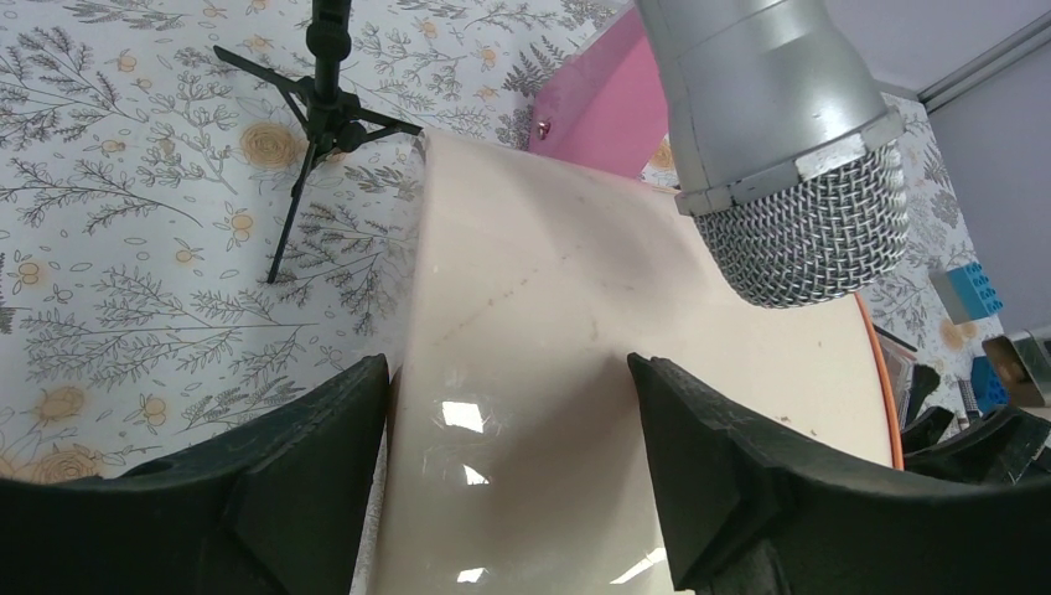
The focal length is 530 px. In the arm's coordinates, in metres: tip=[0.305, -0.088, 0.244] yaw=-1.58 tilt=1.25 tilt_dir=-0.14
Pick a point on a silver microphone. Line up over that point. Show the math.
Silver microphone: pixel (786, 127)
Going straight down, the gripper lands at: (520, 370)
Offset right in the picture ≈ 0.028 m
Offset up in the picture ≈ 0.036 m
Picture right, in the arm's axes = (cos(yaw), sin(yaw)) = (cos(-1.58), sin(-1.58)) = (-0.009, -1.000)
Picture up, in the arm's axes = (-sin(yaw), cos(yaw)) = (1.000, -0.009)
Move = offset right × picture right + offset up × picture up = 0.028 × (-0.009, -1.000) + 0.036 × (1.000, -0.009) = (0.036, -0.028) m
Goal = tip + move = (0.305, -0.088) + (0.036, -0.028) = (0.341, -0.116) m
Length of the move = √(0.036² + (-0.028)²) = 0.046 m
Lined up to begin with (within 0.02 m)? 0.046 ≥ 0.02, so no
